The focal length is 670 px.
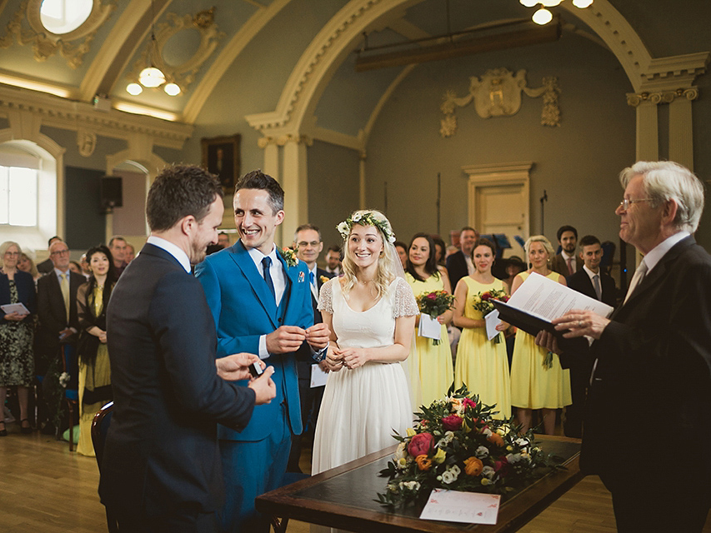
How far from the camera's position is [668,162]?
7.24 ft

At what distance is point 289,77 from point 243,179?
34.2 ft

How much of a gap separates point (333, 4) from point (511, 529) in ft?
37.3

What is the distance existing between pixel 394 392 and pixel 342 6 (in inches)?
387

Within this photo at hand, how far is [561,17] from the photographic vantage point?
39.1 ft

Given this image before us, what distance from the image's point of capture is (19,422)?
7328 millimetres

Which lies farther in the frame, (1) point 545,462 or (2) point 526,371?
(2) point 526,371

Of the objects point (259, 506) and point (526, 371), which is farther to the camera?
point (526, 371)

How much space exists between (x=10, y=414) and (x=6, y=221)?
5135mm

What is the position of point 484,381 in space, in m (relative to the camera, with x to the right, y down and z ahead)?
(1.09, 0.98, 5.68)

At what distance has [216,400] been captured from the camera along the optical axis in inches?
73.6

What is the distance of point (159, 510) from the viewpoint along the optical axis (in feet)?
6.15

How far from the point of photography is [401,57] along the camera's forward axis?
11.5m

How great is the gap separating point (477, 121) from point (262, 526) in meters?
12.6

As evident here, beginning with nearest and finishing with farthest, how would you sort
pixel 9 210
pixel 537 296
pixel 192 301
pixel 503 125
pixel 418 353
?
pixel 192 301, pixel 537 296, pixel 418 353, pixel 9 210, pixel 503 125

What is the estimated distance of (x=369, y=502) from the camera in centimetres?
209

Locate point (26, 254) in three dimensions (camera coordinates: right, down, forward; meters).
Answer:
(-4.09, -0.15, 8.18)

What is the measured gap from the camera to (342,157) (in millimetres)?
14247

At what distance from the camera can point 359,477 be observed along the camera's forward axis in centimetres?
239

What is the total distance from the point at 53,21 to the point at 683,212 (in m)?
11.6

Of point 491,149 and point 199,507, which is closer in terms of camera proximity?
point 199,507

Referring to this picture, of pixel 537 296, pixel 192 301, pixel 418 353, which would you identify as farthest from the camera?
pixel 418 353

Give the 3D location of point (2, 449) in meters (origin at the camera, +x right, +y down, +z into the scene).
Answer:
(-3.29, 1.70, 6.13)
